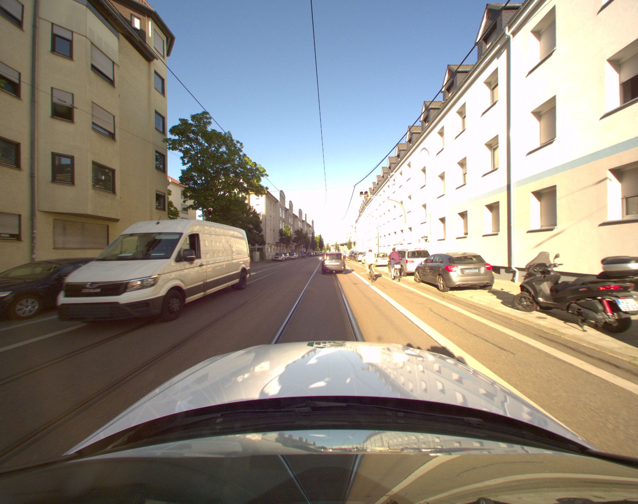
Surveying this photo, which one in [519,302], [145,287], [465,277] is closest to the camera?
[145,287]

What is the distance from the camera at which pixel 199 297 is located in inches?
259

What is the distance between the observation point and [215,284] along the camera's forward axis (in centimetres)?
758

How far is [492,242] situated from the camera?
1165 centimetres

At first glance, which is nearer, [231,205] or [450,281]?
[450,281]

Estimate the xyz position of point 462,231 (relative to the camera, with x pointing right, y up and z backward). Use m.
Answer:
(8.47, 1.16, -14.58)

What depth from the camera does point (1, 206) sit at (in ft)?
28.2

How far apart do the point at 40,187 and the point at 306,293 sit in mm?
11728

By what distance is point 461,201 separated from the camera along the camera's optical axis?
14173 mm

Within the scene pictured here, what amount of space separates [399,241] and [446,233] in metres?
10.6

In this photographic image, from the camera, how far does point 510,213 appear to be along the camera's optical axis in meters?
10.5

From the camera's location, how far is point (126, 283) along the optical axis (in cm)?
509

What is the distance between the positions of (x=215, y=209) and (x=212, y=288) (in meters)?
11.3

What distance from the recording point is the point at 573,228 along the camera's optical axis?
777 cm

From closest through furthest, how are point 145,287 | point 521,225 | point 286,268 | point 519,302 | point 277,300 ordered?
point 145,287
point 519,302
point 277,300
point 521,225
point 286,268

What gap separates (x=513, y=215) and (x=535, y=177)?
1.64m

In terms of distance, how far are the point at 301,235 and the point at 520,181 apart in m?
59.7

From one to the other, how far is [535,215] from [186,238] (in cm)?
1245

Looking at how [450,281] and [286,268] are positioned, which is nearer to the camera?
[450,281]

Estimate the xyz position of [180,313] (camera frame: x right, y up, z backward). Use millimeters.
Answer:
(-3457, -1498, -5760)

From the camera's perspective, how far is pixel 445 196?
16064 millimetres

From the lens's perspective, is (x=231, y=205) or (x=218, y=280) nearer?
(x=218, y=280)

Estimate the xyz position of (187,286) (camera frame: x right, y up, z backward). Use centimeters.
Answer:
(-354, -92, -622)
